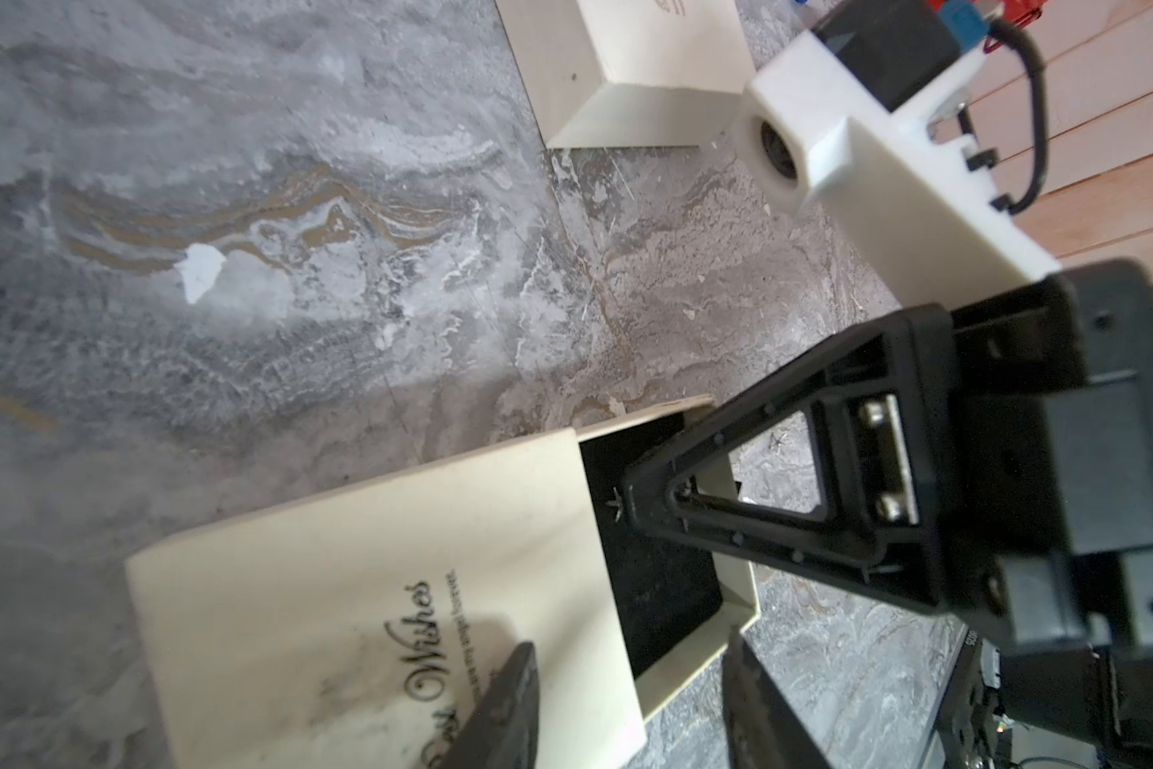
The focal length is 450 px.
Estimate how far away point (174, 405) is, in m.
0.09
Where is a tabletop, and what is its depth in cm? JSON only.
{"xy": [278, 303], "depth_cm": 10.6}
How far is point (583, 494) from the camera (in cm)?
11.0
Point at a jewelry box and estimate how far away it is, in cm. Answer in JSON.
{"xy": [361, 602], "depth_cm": 8.0}
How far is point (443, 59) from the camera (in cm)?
13.8
